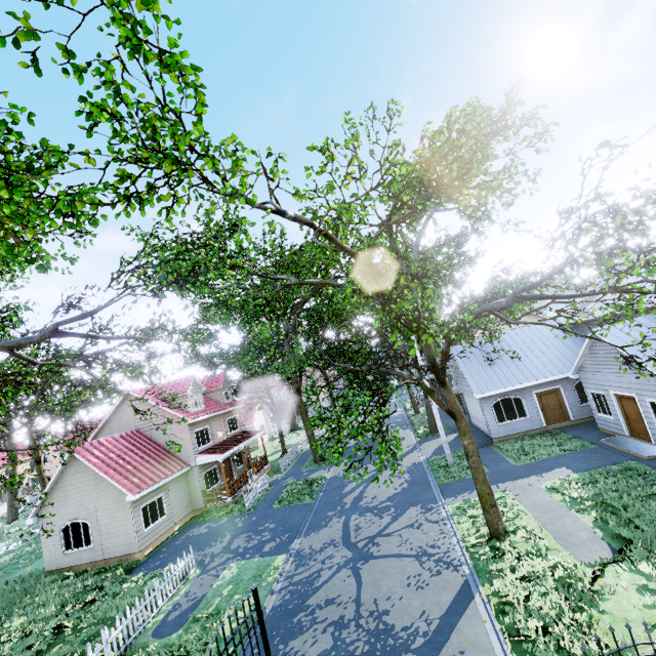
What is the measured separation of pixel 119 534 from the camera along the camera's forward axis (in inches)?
703

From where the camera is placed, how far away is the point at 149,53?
4375 millimetres

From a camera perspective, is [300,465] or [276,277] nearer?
[276,277]

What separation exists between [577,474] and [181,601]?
17098 millimetres

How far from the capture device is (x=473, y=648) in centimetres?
778

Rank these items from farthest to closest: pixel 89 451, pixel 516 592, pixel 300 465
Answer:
pixel 300 465 > pixel 89 451 > pixel 516 592

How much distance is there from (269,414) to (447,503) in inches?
1439

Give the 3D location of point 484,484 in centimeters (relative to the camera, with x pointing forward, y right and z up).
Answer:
(1161, 553, -553)

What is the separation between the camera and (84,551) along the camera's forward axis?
1808 cm

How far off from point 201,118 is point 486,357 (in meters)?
22.3

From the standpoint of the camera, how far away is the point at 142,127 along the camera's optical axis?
4906 millimetres

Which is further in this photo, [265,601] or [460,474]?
[460,474]

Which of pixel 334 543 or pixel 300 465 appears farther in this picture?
pixel 300 465

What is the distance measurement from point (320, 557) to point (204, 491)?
12.4 meters

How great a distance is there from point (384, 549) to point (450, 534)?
260 centimetres

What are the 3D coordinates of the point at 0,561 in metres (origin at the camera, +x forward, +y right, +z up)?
(23.88, -23.84, -16.97)

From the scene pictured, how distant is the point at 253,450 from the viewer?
42062 mm

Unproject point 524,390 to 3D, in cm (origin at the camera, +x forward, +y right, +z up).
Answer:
(2084, 1247, -394)

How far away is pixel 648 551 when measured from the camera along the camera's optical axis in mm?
8914

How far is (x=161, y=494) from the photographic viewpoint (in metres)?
20.1

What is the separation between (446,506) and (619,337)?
10.9 meters

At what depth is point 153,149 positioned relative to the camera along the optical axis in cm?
558

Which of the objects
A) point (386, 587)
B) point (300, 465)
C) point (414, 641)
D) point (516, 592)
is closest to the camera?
point (414, 641)
